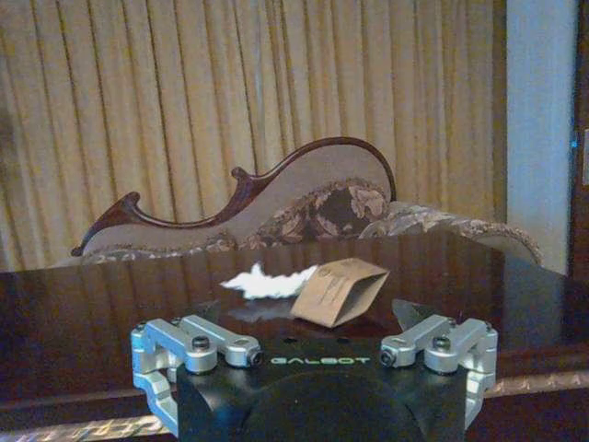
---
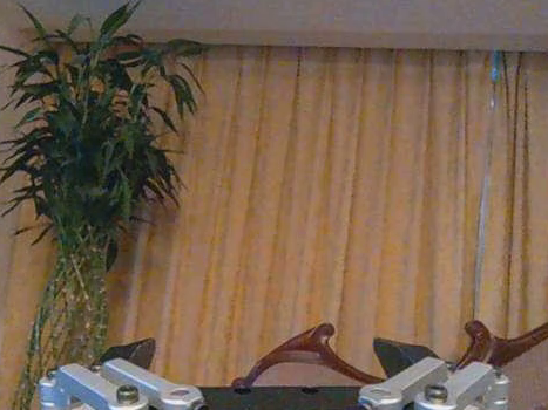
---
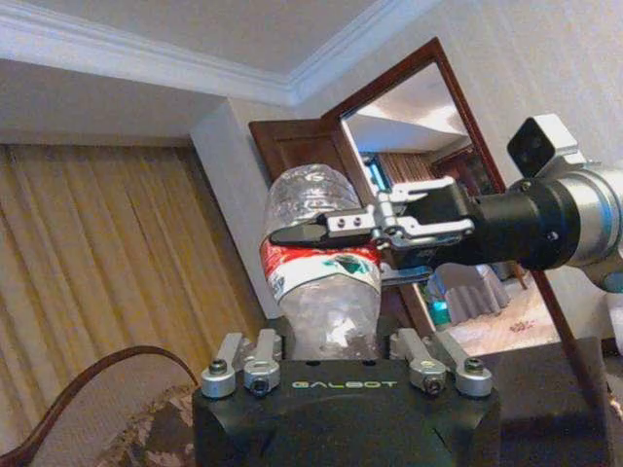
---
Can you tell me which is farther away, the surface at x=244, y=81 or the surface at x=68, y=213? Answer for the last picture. The surface at x=244, y=81.
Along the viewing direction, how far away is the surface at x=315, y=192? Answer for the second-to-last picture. About 8.0 ft.
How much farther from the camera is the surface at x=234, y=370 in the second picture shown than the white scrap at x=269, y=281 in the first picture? 6.1 ft.
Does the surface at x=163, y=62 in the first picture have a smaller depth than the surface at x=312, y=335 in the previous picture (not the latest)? No.
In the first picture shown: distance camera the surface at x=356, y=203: About 5.3 ft.
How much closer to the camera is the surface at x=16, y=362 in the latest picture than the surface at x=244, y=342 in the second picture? 2.0 ft.
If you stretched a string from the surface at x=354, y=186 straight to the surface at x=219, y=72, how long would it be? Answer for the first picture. About 4.1 ft.
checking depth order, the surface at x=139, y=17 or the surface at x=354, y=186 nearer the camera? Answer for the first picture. The surface at x=354, y=186.
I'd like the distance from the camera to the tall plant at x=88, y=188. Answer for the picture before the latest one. About 5.8 ft.
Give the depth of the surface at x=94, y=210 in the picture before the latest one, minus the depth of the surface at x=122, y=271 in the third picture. -1.4 ft.
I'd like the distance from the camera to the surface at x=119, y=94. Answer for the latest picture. About 6.2 ft.
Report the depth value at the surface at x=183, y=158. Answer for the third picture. About 9.5 ft.
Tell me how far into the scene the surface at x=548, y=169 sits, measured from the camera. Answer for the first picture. About 5.7 ft.
